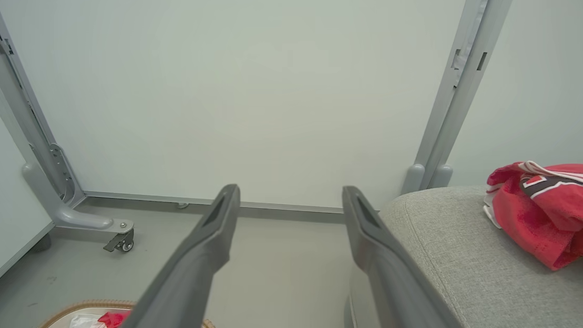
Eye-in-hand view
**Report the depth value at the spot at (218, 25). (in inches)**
Around 20.3 inches.

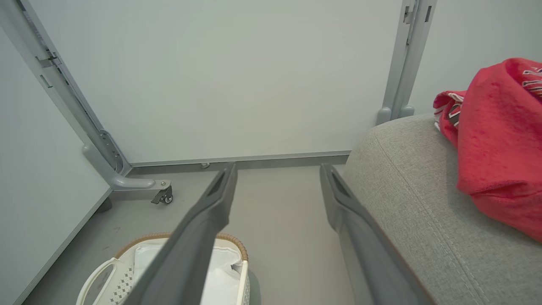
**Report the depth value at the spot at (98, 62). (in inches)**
Around 23.5 inches.

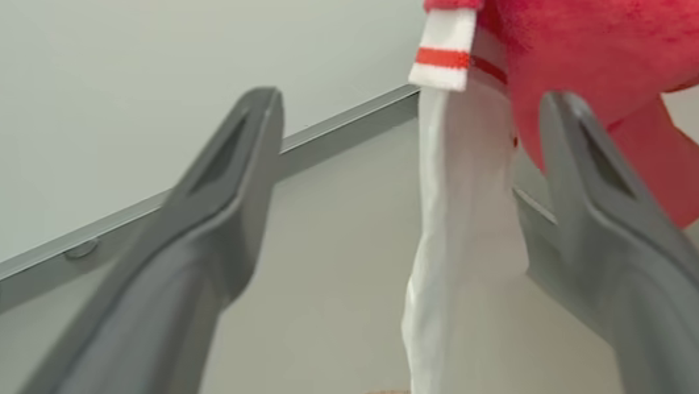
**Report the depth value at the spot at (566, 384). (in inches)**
Around 24.3 inches.

